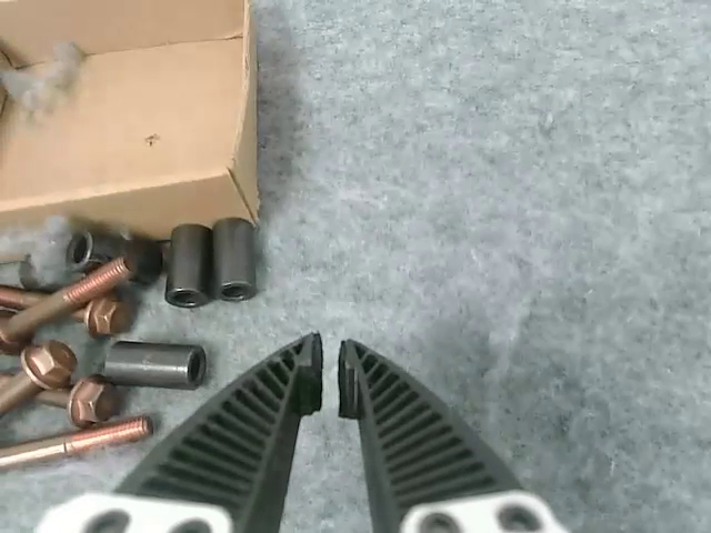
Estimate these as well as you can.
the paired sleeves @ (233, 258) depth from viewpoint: 21.6 cm
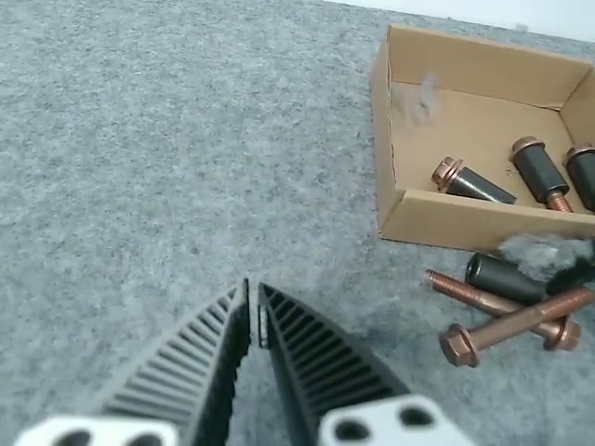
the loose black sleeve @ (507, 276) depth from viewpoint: 20.0 cm
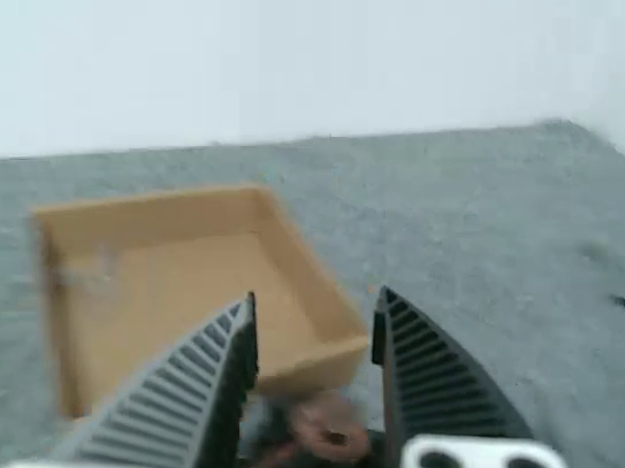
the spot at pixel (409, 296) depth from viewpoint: 36.6 cm
